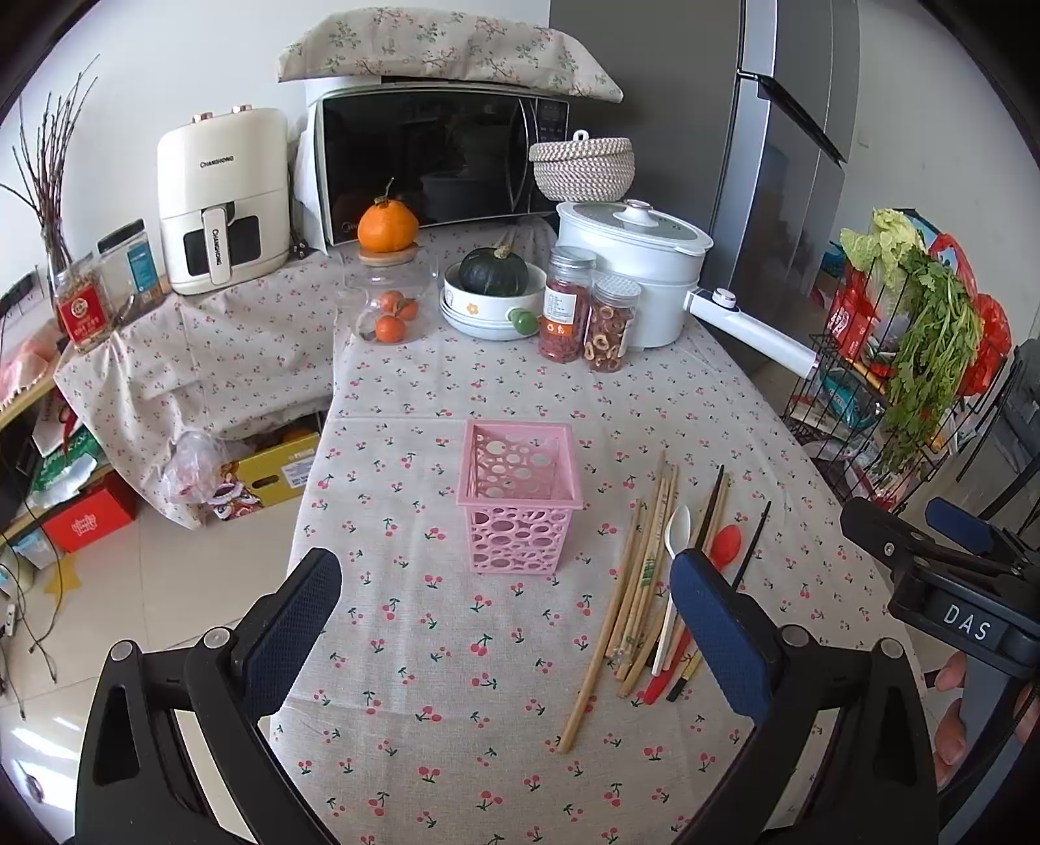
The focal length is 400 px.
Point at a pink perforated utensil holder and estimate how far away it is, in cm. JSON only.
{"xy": [518, 480], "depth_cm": 32.4}
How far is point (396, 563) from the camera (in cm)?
30.9
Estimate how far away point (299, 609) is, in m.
0.080
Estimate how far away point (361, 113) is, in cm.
39.9
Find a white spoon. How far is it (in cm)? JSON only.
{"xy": [676, 532], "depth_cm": 33.5}
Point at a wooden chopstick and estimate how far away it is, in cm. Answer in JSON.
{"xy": [572, 726], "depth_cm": 21.5}
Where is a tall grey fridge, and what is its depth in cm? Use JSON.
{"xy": [713, 145], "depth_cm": 52.5}
